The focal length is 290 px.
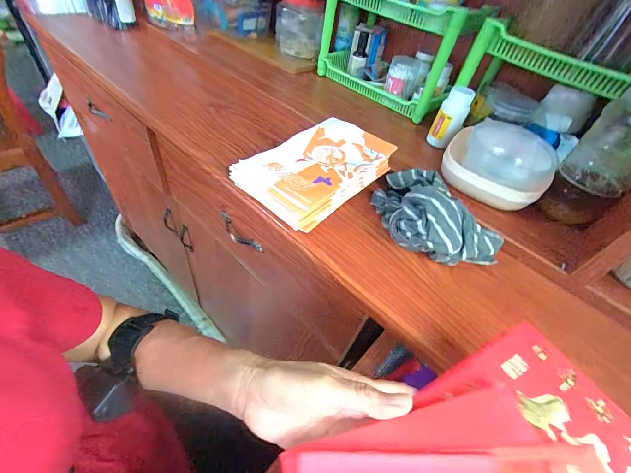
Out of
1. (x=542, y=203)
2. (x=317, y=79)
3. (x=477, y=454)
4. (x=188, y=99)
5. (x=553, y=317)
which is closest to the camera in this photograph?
(x=477, y=454)

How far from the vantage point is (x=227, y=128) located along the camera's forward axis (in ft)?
1.643

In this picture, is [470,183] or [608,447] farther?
[470,183]

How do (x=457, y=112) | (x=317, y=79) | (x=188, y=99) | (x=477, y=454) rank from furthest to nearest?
1. (x=317, y=79)
2. (x=188, y=99)
3. (x=457, y=112)
4. (x=477, y=454)

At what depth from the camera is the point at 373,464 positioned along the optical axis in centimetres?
19.6

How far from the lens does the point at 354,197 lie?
0.420m

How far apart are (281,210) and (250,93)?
1.149 feet

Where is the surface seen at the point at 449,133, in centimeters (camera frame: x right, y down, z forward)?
(22.8, -17.5, 49.8)

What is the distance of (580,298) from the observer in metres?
0.338

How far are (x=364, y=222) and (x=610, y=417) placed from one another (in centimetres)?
27.6

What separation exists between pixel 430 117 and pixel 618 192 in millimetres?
308

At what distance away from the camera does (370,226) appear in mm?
385

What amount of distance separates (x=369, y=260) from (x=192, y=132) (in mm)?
362

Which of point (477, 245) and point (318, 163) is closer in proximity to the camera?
point (477, 245)

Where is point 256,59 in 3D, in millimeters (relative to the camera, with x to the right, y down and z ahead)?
(-139, -415, 687)

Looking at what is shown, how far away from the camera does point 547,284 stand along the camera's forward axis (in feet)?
1.146

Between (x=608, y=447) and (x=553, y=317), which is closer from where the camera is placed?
(x=608, y=447)

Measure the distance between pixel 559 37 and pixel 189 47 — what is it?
0.720m

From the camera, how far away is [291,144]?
422 mm

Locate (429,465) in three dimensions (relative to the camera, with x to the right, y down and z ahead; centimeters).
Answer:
(7.5, 15.1, 19.4)

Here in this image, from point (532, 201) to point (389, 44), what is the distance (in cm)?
53.9

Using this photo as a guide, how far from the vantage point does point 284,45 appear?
69.1 centimetres

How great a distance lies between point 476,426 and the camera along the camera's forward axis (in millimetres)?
206
